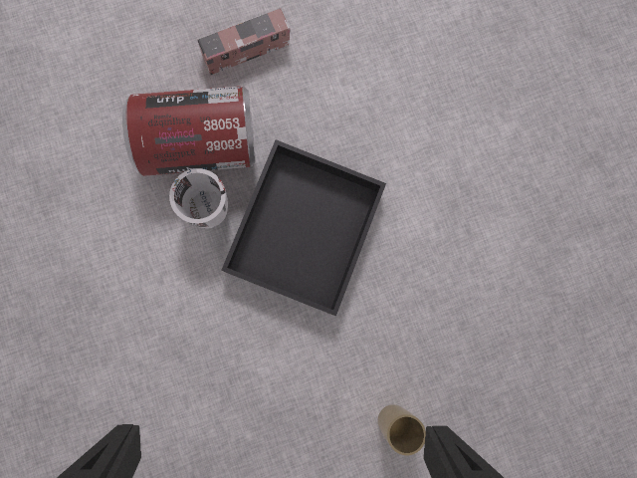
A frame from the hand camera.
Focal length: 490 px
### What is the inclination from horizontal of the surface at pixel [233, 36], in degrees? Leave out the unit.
0

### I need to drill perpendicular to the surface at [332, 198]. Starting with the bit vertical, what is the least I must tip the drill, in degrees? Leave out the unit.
0

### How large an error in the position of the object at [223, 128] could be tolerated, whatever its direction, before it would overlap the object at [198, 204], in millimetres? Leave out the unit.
6

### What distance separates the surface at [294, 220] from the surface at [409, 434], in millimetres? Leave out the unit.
229

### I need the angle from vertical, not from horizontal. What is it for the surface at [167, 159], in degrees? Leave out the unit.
32

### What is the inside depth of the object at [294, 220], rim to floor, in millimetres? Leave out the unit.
25

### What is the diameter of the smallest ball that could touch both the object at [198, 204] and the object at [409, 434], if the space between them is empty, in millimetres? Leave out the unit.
234

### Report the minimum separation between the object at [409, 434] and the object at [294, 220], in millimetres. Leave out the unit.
100

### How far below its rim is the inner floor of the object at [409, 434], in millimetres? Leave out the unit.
44

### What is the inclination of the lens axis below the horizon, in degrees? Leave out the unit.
82

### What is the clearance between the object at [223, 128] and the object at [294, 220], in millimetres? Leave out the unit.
9

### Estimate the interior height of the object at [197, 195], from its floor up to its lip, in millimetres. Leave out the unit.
58

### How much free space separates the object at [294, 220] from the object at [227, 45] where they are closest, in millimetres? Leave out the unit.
96

